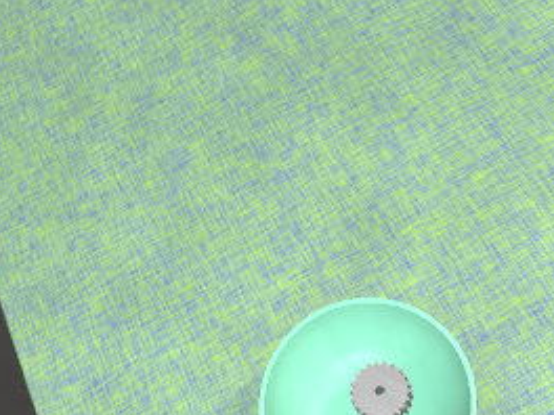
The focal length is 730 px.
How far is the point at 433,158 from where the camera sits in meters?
0.502

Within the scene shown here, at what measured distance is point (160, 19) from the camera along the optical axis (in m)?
0.620

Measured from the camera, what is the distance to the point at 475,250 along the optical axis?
0.464 metres

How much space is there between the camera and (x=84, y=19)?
640 millimetres

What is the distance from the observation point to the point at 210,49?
59.3 centimetres

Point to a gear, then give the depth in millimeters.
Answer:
(389, 390), 412 millimeters
